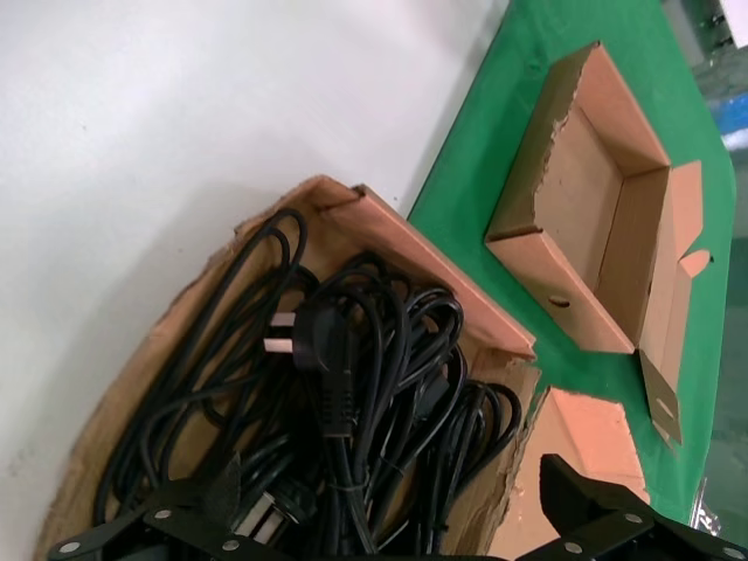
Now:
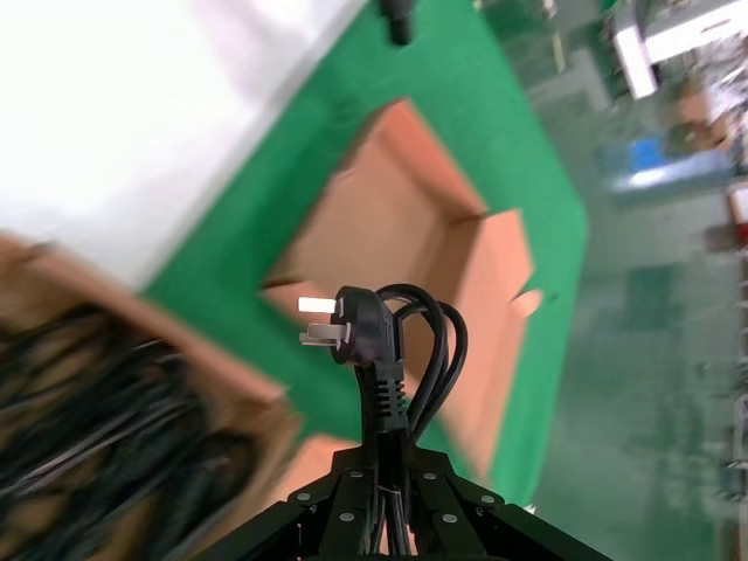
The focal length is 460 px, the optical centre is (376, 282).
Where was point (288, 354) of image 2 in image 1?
[509, 308]
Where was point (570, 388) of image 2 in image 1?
hidden
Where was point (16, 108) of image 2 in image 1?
[291, 61]
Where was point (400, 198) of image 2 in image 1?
[584, 151]
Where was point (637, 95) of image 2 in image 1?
[737, 46]
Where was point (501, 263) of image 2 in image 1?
[677, 219]
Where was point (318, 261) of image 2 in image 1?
hidden
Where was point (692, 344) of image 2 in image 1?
out of view
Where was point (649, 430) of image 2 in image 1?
out of view
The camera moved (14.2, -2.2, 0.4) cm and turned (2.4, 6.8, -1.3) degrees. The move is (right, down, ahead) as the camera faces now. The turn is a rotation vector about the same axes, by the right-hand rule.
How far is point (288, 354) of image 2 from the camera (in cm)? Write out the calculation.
In image 1: (509, 308)
Lens distortion: small
With the camera's turn undone = (509, 308) rotated by (-2.4, -6.8, 1.3) degrees = (451, 329)
Shift in x = 451 − 288 = 163 px
Pixels from centre = 451 − 376 = 75 px
Depth = (focal length × move right − pixels from centre × move ahead) / shift = (460 × 14.2 − 75 × 0.4) / 163 = (6532 − 30) / 163 = 6502 / 163 = 39.9 cm
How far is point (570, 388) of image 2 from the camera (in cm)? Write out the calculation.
In image 1: hidden, so can't triangulate
Depth by eye ≈ 228.4 cm
